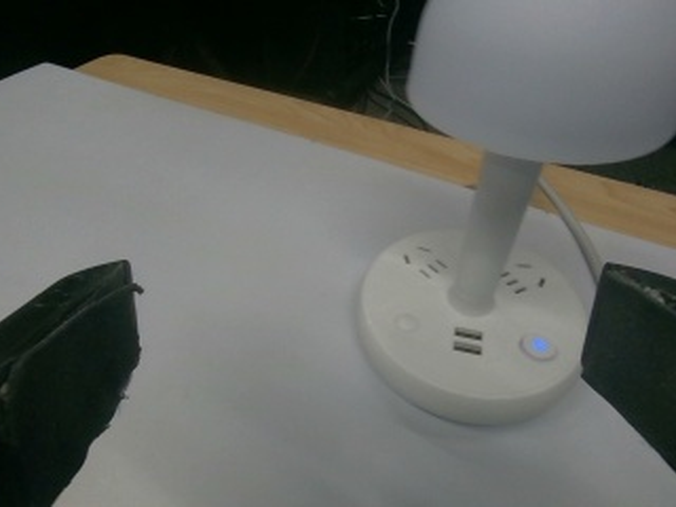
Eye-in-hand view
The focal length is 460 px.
From where the picture was taken, the point at (451, 269) is about 26.4 cm away.
The point at (442, 432) sits 22.8 cm from the camera.
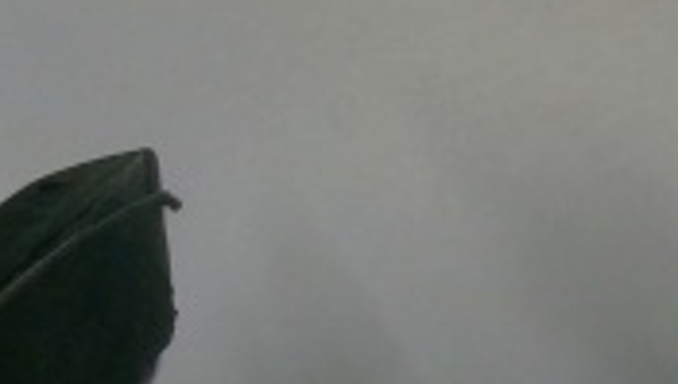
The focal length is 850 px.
From where the picture was taken, the point at (676, 137) is about 15.8 cm away.
The point at (63, 261) sits 7.5 cm from the camera.
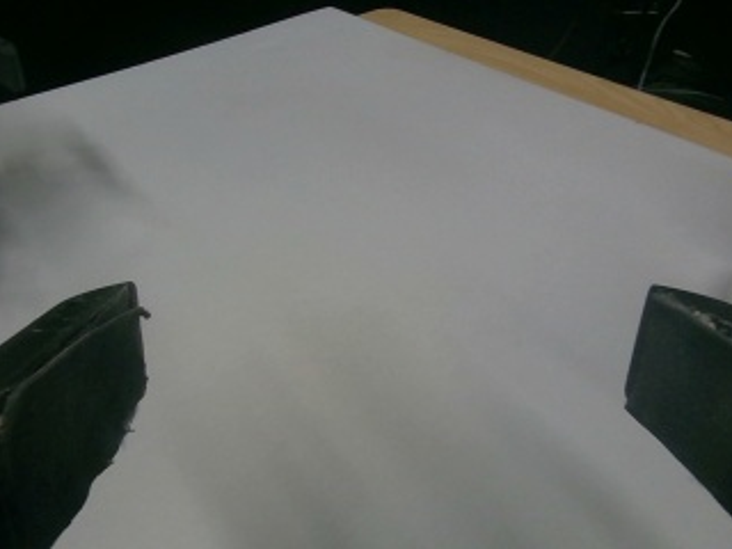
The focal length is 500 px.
From where the picture was taken, the point at (675, 408) is about 8.0 cm away.
The point at (275, 415) sits 22.4 cm from the camera.
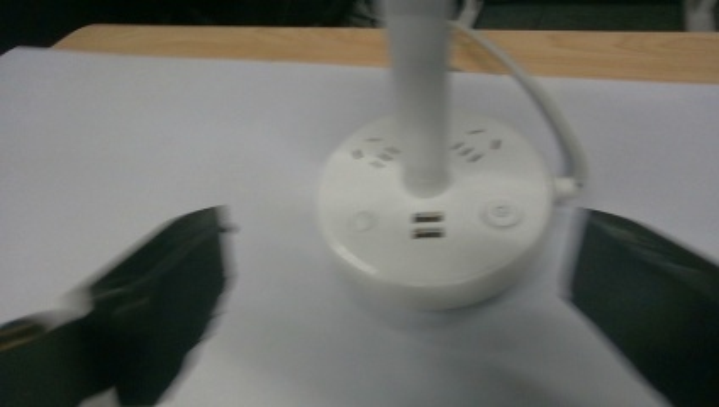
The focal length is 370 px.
From where the picture was taken, the point at (702, 117) is about 22.0 cm away.
The point at (348, 131) sits 26.6 cm from the camera.
